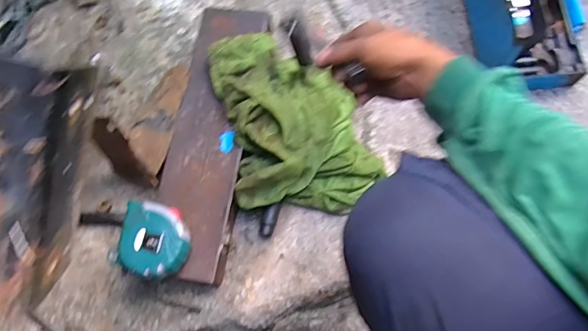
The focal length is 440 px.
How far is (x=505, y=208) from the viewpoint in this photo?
0.354 meters

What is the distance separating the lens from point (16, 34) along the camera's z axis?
405mm

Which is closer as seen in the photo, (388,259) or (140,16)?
(388,259)

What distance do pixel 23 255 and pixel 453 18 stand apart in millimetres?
790

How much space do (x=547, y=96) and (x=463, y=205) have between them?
1.708 ft

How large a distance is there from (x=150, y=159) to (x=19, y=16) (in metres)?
0.253

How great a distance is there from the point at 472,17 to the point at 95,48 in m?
0.665

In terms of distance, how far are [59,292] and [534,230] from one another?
624mm

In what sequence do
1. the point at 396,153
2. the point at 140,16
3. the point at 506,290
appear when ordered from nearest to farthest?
the point at 506,290, the point at 396,153, the point at 140,16

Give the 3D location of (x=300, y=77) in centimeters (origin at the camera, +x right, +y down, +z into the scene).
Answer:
(1.0, -13.4, 67.3)

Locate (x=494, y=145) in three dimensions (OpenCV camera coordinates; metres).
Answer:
(0.171, -0.017, 0.376)

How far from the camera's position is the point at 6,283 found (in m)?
0.228

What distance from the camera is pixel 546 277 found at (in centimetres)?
32.3

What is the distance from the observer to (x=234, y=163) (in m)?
0.642

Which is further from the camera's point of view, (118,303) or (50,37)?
(50,37)

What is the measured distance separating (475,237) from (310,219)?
34.4cm

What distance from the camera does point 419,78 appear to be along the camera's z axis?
1.497ft

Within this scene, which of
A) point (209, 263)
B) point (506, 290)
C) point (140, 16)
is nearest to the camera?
point (506, 290)

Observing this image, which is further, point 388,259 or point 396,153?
point 396,153

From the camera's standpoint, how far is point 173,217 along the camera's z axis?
0.578 meters

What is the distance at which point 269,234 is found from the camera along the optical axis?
637 mm

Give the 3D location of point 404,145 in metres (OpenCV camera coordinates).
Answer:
(0.181, -0.032, 0.718)

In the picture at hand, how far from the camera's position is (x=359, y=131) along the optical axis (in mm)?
709
